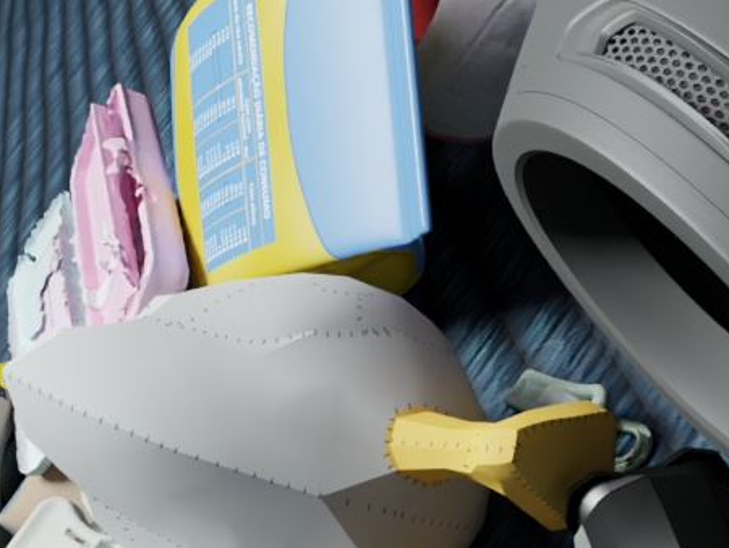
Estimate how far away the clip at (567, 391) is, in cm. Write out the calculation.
Endpoints: (519, 376), (652, 455)
True span ≈ 6.1 cm
Span in pixels = √((652 - 519)² + (455 - 376)²) = 155 px
Focal length ≈ 1490 px
Depth = focal length · true span / span in pixels = 1490 · 6.1 / 155 = 58.6 cm
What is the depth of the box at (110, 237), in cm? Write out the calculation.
Endpoints: (117, 84), (117, 322)
True span ≈ 12.8 cm
Span in pixels = 322 - 84 = 238 px
Depth = focal length · true span / span in pixels = 1490 · 12.8 / 238 = 80.1 cm
